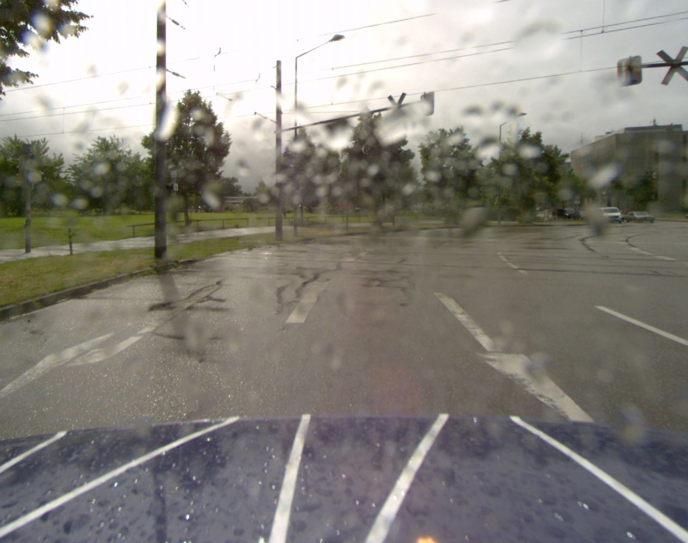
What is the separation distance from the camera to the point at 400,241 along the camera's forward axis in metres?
20.4

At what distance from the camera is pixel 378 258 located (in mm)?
13585

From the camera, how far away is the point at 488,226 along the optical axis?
37356 mm

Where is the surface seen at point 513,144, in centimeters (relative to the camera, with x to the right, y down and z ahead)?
(1746, -1326, 4241)

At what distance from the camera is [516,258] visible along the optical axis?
13.6 meters

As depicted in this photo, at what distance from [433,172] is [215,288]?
3158 cm

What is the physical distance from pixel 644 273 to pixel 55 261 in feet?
52.0

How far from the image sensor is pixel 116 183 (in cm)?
4556

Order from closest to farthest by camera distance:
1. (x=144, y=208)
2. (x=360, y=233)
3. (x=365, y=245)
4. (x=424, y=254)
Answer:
(x=424, y=254) < (x=365, y=245) < (x=360, y=233) < (x=144, y=208)

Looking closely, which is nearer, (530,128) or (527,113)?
(527,113)

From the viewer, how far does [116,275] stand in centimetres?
912

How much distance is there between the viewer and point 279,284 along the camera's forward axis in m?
9.01

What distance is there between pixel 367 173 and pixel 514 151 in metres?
20.7

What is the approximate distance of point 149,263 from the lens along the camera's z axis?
11.3 metres

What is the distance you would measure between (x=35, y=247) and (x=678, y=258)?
2344 centimetres

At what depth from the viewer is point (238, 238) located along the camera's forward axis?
21226 millimetres

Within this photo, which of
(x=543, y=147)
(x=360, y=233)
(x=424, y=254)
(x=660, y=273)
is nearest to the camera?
(x=660, y=273)

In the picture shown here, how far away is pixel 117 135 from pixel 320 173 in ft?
96.4

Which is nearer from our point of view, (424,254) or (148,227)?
(424,254)

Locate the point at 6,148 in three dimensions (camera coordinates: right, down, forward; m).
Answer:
(-38.63, -13.91, 41.82)

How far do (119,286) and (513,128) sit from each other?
42.9 m

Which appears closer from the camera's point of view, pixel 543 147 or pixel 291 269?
pixel 291 269

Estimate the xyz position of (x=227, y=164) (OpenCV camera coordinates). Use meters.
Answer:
(-8.64, -7.90, 28.60)
